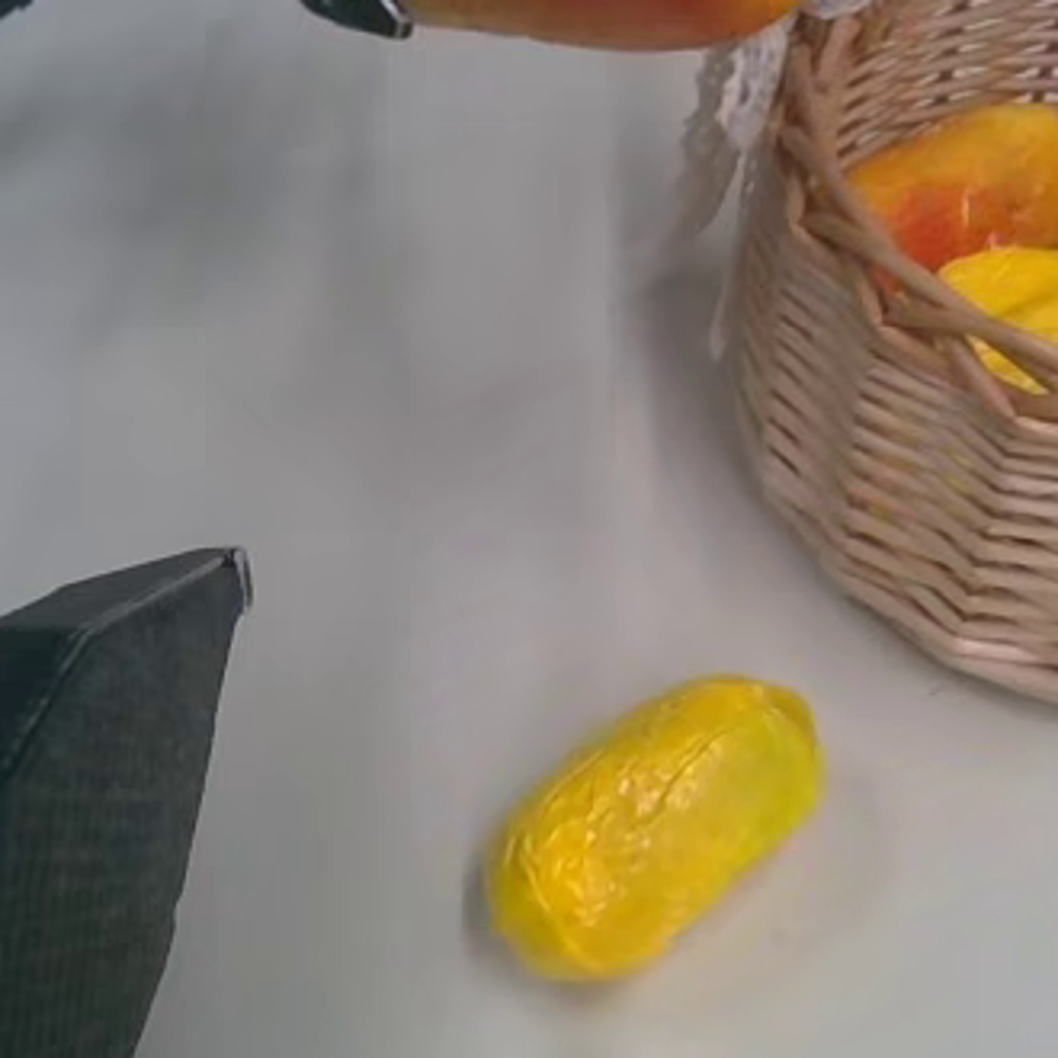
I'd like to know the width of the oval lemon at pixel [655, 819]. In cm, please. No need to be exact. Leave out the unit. 4
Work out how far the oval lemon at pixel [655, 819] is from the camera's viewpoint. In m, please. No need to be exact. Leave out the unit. 0.24
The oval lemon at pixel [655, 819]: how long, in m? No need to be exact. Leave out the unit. 0.08
